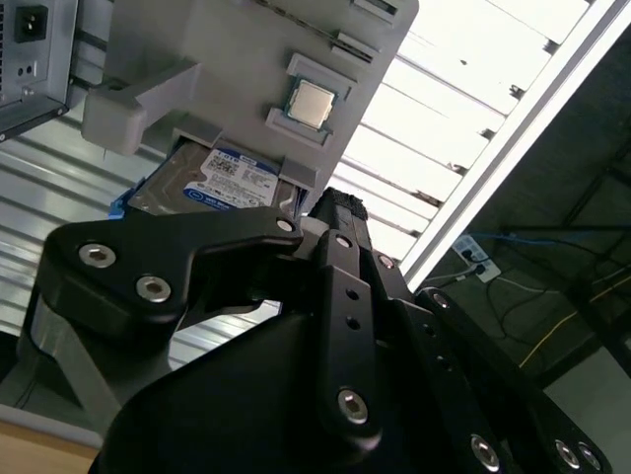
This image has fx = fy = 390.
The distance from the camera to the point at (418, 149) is thirty-six centimetres.
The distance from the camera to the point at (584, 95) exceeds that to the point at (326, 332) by one hundred one centimetres.
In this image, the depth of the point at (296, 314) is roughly nine centimetres.
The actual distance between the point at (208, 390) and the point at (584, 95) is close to one hundred thirty-six centimetres.
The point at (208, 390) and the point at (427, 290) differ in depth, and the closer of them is the point at (208, 390).
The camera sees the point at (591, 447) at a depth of nine centimetres.
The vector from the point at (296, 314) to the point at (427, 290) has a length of five centimetres.
